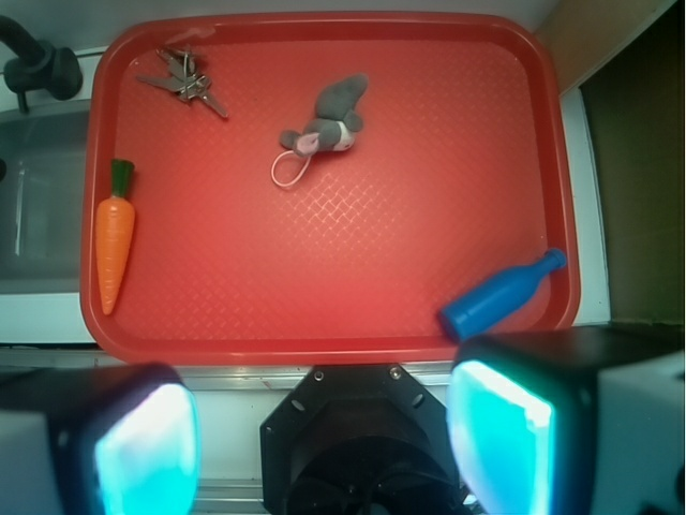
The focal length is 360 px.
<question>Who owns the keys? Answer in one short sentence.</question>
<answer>I can't tell from the photo who owns them.</answer>
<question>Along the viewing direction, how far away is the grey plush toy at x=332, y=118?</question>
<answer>29.6 centimeters</answer>
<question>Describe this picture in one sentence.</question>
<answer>Seen from above, a red tray beside a sink holds a bunch of keys, a toy carrot, a grey plush toy and a blue bottle, with parts of a robot gripper at the bottom edge.</answer>
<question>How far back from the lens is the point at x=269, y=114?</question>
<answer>31.4 centimeters</answer>
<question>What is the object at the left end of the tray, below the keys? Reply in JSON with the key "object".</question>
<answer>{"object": "orange carrot with a green top"}</answer>
